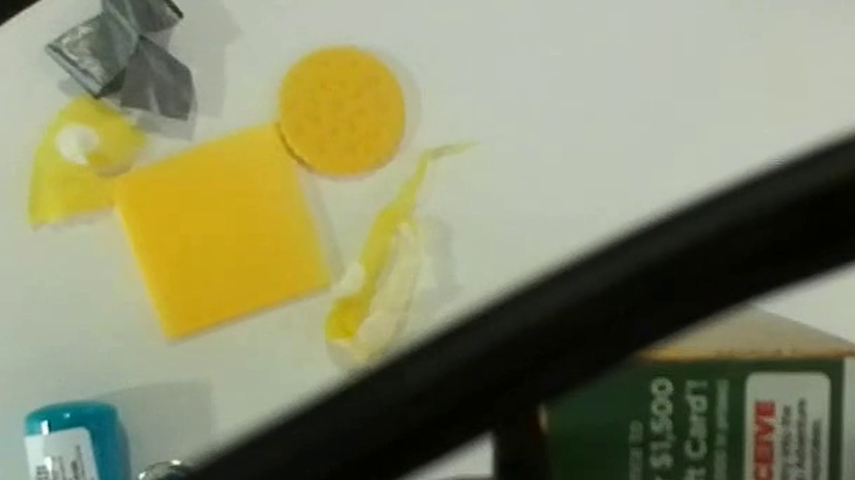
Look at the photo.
**Suppose a half-photo thumbnail must include the yellow square. Which half, right or left, should it show?**
left

**If the photo were a map with north at the top, would the yellow square be north of the yellow disc?**
no

